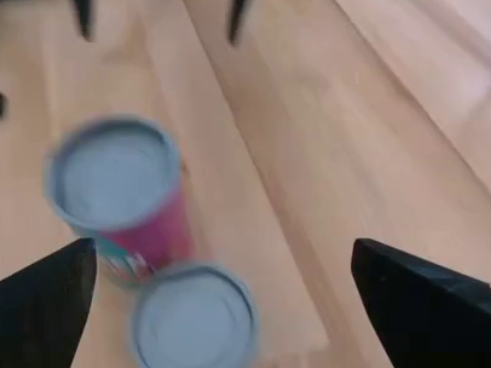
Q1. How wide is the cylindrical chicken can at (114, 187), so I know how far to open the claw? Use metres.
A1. ~0.053 m.

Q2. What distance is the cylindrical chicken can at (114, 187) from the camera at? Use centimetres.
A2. ~18.0 cm.

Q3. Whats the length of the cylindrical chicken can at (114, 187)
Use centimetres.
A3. ~8.5 cm.

